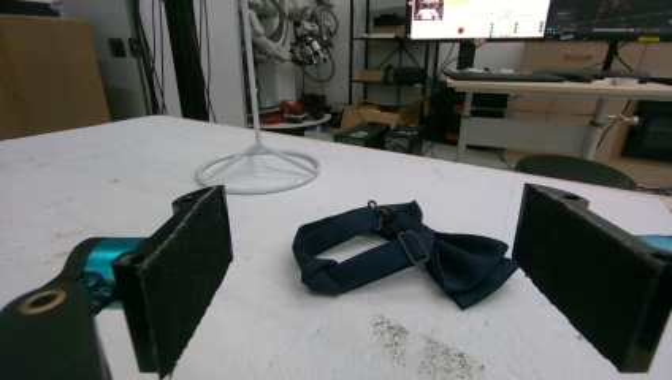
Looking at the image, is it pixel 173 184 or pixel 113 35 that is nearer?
pixel 173 184

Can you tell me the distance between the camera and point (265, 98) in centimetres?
317.5

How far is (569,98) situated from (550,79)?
1.000 meters

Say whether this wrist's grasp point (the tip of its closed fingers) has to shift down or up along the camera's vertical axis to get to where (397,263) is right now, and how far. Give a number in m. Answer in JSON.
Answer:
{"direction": "down", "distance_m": 0.037}

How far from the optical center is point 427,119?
2878 mm

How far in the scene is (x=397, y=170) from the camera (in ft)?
1.301

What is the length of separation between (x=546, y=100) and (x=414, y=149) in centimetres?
101.3

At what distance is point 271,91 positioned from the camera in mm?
3138

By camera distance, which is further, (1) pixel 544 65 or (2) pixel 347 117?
(2) pixel 347 117

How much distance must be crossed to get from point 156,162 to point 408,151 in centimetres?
153.3

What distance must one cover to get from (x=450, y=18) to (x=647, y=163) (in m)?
1.516

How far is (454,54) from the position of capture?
304.7 centimetres

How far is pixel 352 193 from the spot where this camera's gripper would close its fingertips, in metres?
0.220

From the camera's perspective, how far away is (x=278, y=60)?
2.955 m

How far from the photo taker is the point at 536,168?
1066 millimetres

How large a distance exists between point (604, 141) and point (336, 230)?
2.447 metres

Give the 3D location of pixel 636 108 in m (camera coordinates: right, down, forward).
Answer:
(1.648, -0.445, 1.874)

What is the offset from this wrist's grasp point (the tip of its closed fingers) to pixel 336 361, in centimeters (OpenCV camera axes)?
(-0.8, 7.3, 4.5)

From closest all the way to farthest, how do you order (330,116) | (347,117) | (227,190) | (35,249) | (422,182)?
(35,249) < (227,190) < (422,182) < (347,117) < (330,116)

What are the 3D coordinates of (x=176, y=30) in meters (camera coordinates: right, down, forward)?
(-0.597, -0.598, 1.288)

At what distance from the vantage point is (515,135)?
1.715m

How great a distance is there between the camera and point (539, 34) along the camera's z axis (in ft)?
5.066

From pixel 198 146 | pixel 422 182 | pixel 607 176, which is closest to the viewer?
pixel 422 182

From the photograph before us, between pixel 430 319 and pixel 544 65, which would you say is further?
pixel 544 65

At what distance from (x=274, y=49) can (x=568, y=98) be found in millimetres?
2182

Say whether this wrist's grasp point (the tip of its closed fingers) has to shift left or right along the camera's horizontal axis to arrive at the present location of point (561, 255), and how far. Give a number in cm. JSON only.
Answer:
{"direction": "right", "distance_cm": 4.6}

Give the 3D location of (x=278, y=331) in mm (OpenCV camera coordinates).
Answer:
(-29, 72, 174)
